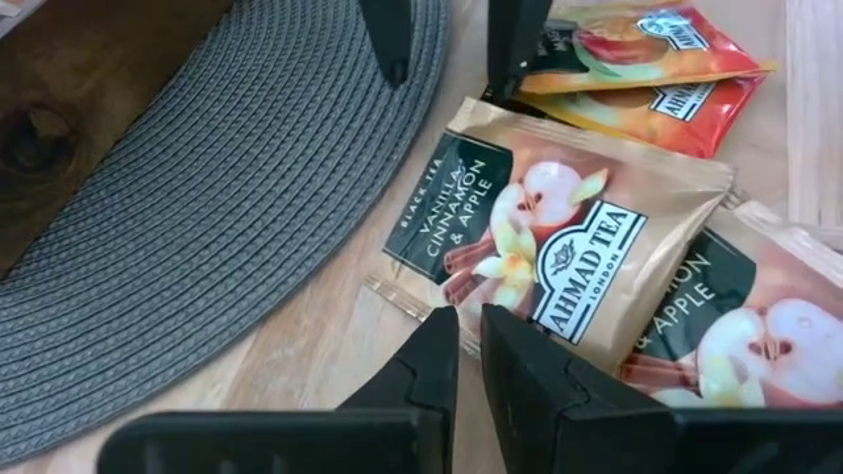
What's the fingertip-to-target distance if the target is the top orange sachet at (613,46)? Tell me briefly.
roughly 9.8 cm
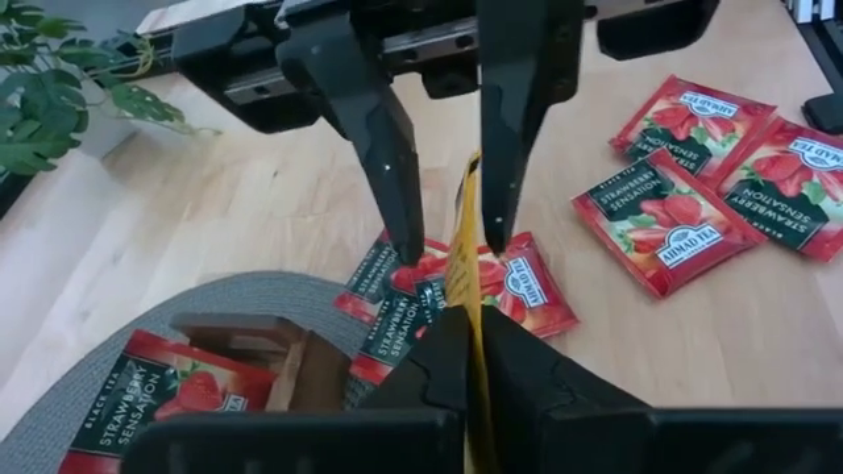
What's the fingertip-to-target distance if the target is the red strawberry tea sachet at (694,120)? Tell me briefly.
roughly 23.8 cm
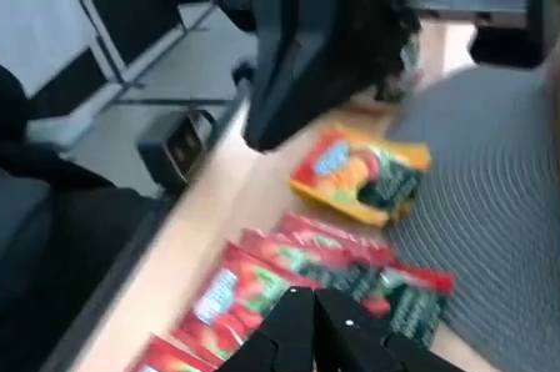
What's the fingertip-to-target distance if the target is the strawberry sachet at (246,286)? Tell me briefly.
roughly 13.9 cm
